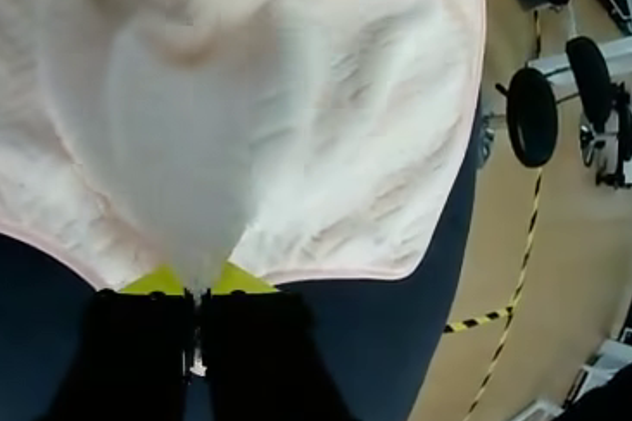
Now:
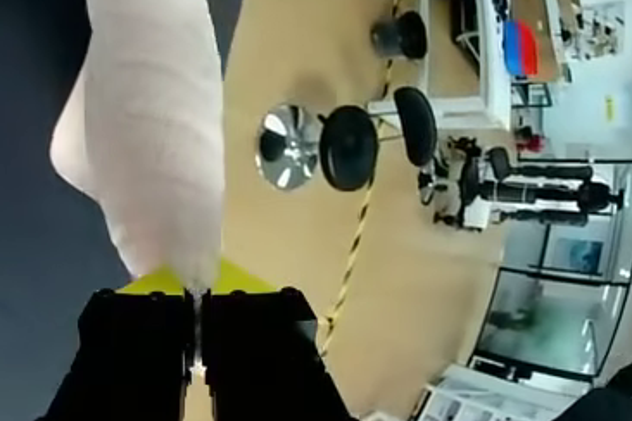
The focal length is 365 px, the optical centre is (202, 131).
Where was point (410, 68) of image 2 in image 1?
[554, 16]
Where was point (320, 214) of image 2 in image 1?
[498, 195]
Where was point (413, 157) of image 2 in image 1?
[590, 115]
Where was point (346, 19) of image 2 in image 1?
out of view
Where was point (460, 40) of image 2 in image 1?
out of view
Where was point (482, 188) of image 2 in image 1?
out of view
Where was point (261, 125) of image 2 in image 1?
hidden
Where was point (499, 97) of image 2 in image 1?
out of view
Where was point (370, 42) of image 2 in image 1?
out of view
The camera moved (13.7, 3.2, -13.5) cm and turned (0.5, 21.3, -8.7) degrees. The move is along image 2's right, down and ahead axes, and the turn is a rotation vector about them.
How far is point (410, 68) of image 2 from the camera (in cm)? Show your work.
Match in image 1: (554, 16)
Lens distortion: too large to triangulate
Depth ≈ 191.0 cm
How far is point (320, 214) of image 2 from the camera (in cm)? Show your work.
Match in image 1: (498, 195)
Lens distortion: too large to triangulate
Depth ≈ 157.4 cm
